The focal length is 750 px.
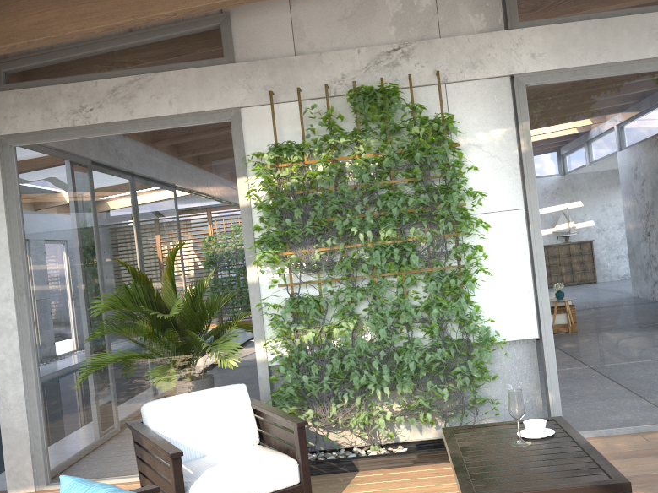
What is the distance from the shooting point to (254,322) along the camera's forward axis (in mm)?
5496

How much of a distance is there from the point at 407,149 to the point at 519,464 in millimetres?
2415

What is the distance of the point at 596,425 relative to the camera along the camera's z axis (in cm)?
534

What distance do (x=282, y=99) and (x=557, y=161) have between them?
2.04 m

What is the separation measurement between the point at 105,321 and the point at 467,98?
3135 mm

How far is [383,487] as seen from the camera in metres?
4.74

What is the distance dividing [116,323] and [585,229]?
11.5 feet

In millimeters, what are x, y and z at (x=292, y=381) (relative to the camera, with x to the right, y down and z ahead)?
(-256, 954, 5311)

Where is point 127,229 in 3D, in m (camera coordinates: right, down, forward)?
(-1.49, -0.13, 5.62)

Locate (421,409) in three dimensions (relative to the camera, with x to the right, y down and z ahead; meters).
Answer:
(0.65, 1.15, 5.28)

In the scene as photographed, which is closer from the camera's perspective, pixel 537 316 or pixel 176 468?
pixel 176 468

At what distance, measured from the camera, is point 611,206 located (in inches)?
210

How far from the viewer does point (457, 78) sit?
5.37 m

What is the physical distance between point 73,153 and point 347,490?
3.16 metres

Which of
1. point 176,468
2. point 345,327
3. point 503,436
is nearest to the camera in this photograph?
point 176,468

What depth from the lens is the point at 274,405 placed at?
529 cm

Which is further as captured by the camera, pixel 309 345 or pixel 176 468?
pixel 309 345

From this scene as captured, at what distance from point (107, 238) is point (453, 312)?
260 centimetres

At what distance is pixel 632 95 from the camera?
210 inches

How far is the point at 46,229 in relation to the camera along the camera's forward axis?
18.6ft

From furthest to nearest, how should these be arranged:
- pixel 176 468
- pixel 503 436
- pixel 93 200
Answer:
pixel 93 200
pixel 503 436
pixel 176 468

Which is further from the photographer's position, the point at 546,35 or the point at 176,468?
the point at 546,35

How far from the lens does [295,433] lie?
4.23 m
